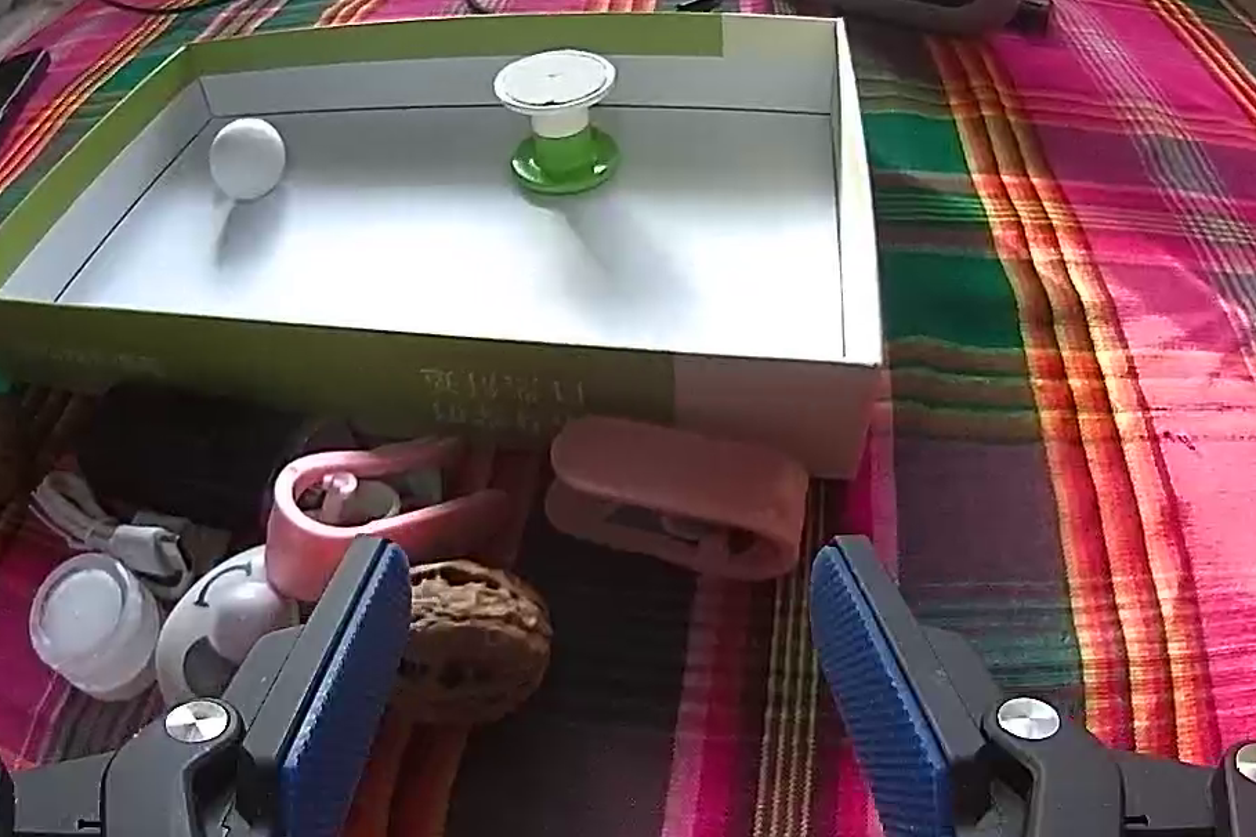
What horizontal direction, left or right, takes the white round gadget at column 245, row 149 to the pink clip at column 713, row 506 in this picture?
a) right b) left
Answer: a) right
To put the pink clip at the white round gadget, which way in the frame must it move? Choose up or down.
a) up b) down
Answer: a) up
Depth check: is the pink clip closer to or farther from the camera than the white round gadget is? Choose closer or farther.
a) farther b) closer
Answer: b) closer
